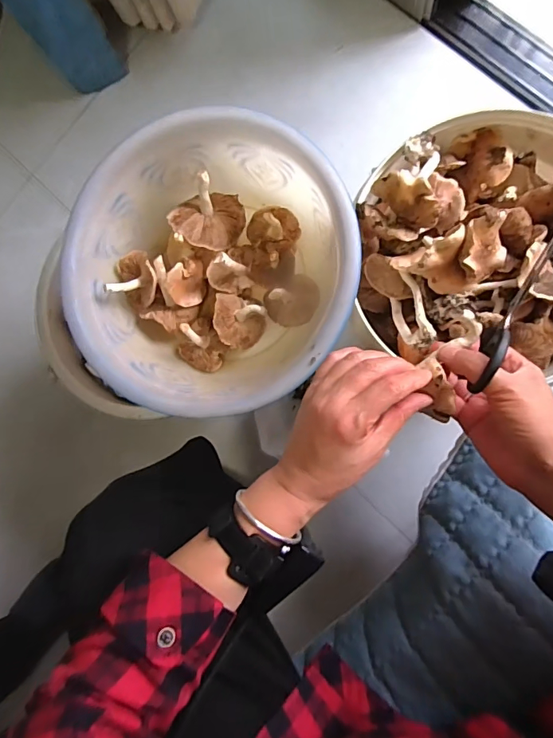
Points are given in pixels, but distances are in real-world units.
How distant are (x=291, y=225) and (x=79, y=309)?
27.0 cm

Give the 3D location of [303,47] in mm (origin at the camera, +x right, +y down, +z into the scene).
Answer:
(52, -612, 865)

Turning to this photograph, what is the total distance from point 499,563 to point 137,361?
43.3 cm

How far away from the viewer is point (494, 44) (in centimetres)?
76.5

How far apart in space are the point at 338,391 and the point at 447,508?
233 mm

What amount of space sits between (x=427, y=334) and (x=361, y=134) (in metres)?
0.503

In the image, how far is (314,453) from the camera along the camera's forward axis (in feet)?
1.103

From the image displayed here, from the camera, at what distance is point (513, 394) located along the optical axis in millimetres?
330

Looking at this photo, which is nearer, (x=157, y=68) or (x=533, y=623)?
(x=533, y=623)

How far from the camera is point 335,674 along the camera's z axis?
1.452ft

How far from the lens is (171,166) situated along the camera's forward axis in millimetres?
544

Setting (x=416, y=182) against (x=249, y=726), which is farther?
(x=416, y=182)

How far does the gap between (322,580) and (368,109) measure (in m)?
0.829

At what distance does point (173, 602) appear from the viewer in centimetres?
32.5

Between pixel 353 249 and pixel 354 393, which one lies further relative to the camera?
pixel 353 249

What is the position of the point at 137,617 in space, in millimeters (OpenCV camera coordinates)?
(-99, 177, 323)

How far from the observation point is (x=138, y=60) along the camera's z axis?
2.933 feet

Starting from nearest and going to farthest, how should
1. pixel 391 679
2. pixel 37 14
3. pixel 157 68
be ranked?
pixel 391 679 → pixel 37 14 → pixel 157 68

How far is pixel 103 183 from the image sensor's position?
0.520 meters

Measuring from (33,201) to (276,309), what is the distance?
0.690 meters

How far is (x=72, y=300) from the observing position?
0.514m

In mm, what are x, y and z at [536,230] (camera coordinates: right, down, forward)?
(271, -144, 473)

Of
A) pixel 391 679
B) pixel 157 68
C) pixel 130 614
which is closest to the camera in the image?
pixel 130 614
